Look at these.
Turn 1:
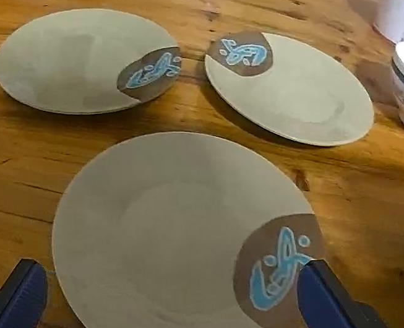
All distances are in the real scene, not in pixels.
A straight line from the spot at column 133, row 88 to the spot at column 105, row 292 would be 0.151 m long.
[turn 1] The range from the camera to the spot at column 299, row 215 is 0.222 m.
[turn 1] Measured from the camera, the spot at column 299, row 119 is 0.289 m away.
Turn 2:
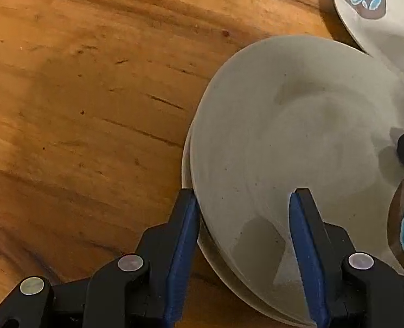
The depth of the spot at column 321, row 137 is 0.161 m.
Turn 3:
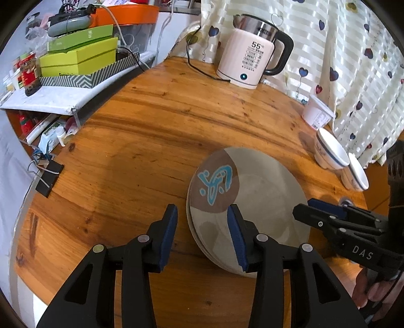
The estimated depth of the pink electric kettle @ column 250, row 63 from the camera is 0.351 m.
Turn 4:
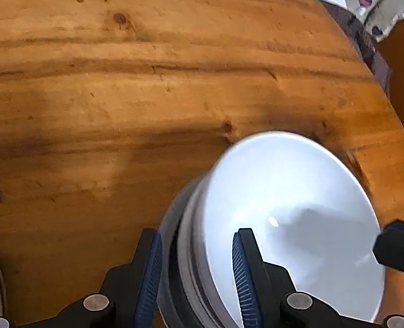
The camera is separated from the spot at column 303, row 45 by 0.359 m.
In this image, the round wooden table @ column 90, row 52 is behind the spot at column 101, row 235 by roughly 0.058 m.
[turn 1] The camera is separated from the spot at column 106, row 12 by 0.327 m.
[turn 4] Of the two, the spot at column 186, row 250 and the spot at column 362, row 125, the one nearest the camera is the spot at column 186, row 250.
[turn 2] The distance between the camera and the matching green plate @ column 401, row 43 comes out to 0.235 m.
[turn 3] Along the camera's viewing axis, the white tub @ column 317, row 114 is 0.365 m out.
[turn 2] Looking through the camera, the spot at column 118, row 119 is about 0.165 m away.
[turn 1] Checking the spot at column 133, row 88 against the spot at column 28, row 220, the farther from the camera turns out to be the spot at column 133, row 88.
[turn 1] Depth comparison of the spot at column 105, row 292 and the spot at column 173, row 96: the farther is the spot at column 173, row 96.
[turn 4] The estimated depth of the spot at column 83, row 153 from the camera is 0.205 m.
